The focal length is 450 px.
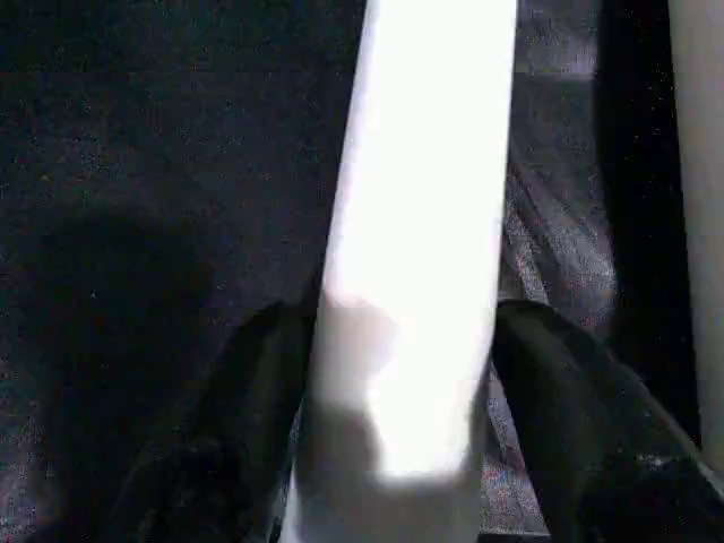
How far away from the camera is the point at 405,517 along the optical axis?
8.3cm

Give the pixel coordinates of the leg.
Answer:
(425, 248)
